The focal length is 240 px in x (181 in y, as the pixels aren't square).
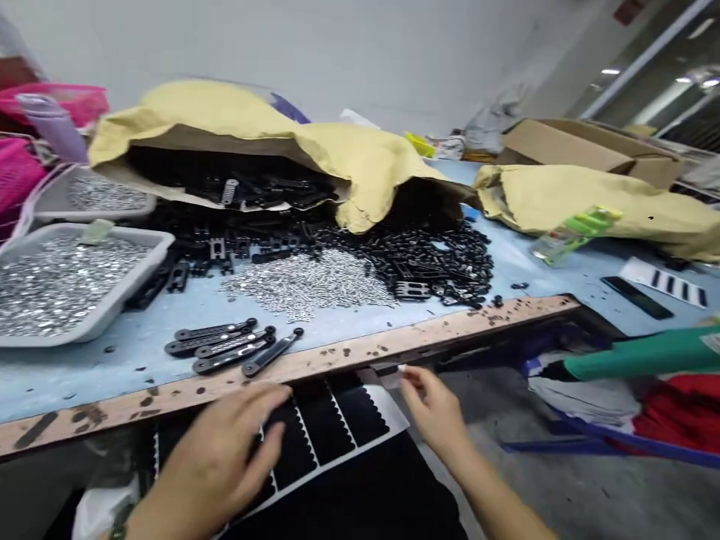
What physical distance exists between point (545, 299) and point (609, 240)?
41.2 cm

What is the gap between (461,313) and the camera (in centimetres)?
46.9

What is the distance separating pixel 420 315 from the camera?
441 mm

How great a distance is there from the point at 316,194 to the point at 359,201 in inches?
4.11

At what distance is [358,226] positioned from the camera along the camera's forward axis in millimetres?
529

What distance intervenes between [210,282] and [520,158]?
59.02 inches

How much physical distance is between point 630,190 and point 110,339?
1339mm

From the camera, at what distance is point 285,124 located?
21.88 inches

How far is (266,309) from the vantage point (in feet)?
1.24

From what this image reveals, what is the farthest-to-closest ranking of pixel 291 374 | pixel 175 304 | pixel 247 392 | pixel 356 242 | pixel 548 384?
pixel 548 384, pixel 356 242, pixel 175 304, pixel 291 374, pixel 247 392

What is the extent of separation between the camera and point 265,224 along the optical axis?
49.4 centimetres

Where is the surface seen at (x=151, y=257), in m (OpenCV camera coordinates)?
(-0.320, -0.026, 0.344)

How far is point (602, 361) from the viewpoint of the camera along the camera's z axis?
261 mm

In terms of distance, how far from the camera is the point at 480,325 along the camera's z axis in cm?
45.7

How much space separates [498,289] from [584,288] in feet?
0.81

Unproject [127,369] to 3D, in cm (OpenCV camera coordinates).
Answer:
(-28.1, 16.0, 26.9)

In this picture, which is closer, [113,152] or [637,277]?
[113,152]

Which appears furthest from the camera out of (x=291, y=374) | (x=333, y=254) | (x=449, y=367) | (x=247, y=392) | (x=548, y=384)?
(x=449, y=367)

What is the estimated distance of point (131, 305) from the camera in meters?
0.32

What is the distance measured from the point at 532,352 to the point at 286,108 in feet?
5.45

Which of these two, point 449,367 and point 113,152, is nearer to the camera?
point 113,152

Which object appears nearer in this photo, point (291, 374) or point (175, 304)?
point (291, 374)

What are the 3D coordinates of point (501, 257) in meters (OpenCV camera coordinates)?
(0.375, -0.043, 0.651)
